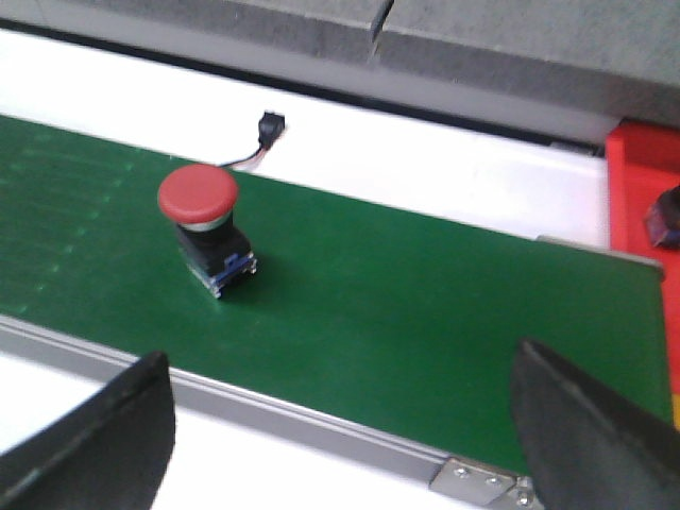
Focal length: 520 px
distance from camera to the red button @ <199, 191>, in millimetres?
I'd estimate 259 mm.
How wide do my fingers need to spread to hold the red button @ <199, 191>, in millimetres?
38 mm, roughly.
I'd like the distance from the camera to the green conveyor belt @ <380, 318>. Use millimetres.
Depth: 301 mm.
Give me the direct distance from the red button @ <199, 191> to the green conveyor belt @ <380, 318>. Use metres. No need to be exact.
I get 0.12 m.
